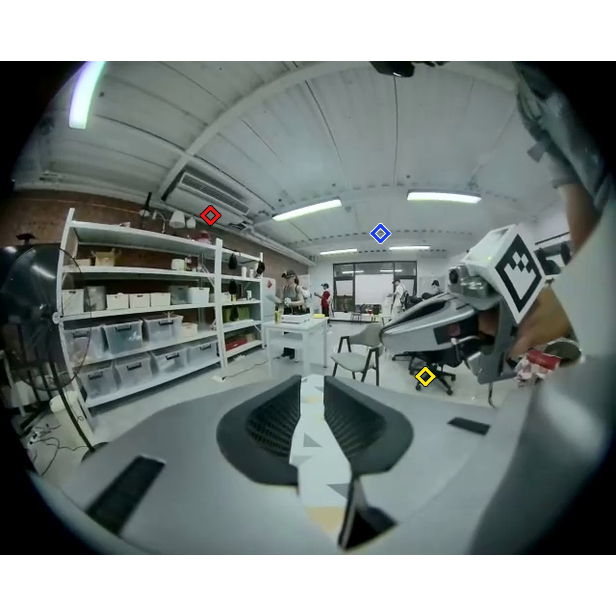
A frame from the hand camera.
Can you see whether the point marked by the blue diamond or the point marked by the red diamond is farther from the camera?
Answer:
The point marked by the blue diamond.
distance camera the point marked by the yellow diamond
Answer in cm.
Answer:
~149 centimeters.
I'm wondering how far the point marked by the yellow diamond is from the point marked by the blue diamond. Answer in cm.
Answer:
~368 centimeters.
